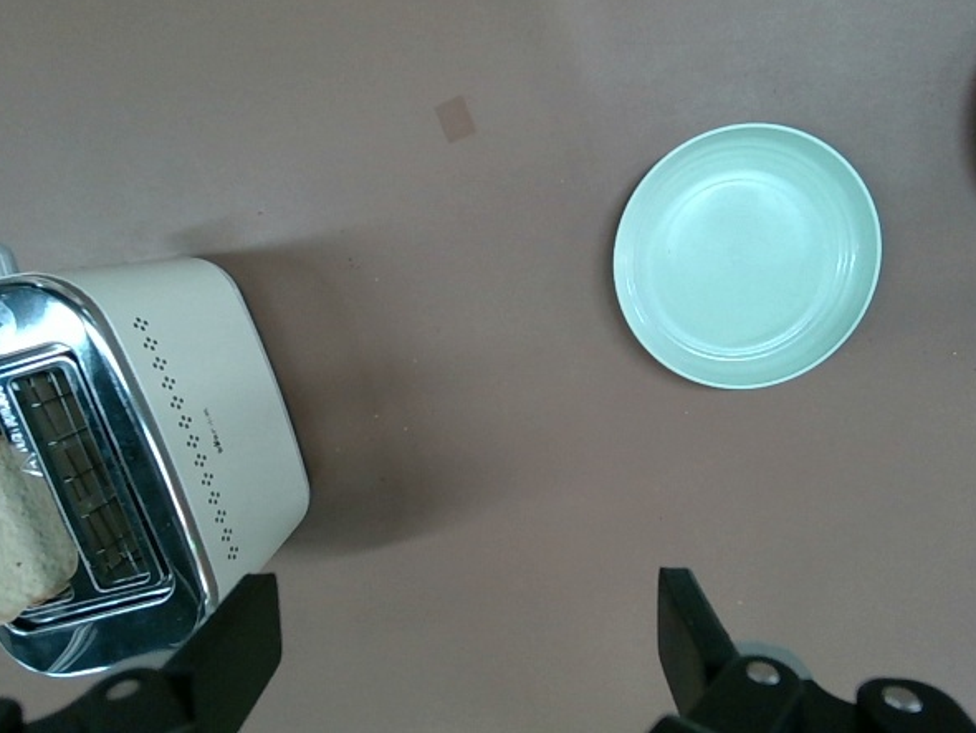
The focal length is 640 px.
In this photo, the way the mint-green plate at <748, 244> must go, left or right, to reach the toaster at <128, 381> is left.
Toward the toaster at <128, 381>, the mint-green plate at <748, 244> must move in the image in this vertical direction: down.
The mint-green plate at <748, 244> is the target; the vertical direction the slice at <28, 555> needs to travel in the image is up.
